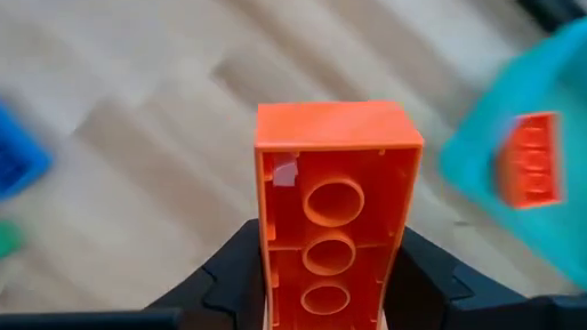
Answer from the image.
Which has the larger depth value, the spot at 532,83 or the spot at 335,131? The spot at 532,83.
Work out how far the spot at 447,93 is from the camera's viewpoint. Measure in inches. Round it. 11 inches.
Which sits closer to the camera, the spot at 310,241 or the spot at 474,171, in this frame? The spot at 310,241.
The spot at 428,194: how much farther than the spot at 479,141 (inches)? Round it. 2 inches.
